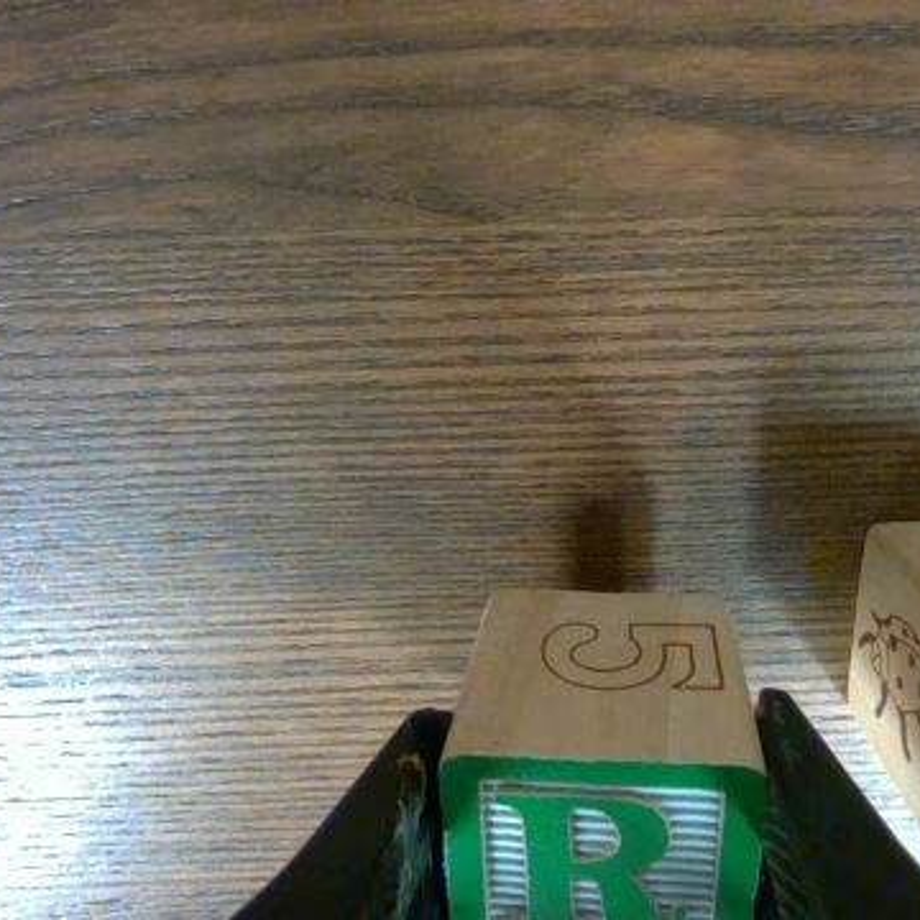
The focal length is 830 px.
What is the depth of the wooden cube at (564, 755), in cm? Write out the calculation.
Physical size: about 2.9 cm
Opposite edges: (445, 755), (760, 755)
Size in the image = 760 - 445 = 315 px
Depth = focal length * physical size / size in the image = 830 * 2.9 / 315 = 7.6 cm
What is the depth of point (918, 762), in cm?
9.9
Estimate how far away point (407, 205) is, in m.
0.101
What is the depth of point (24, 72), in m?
0.096
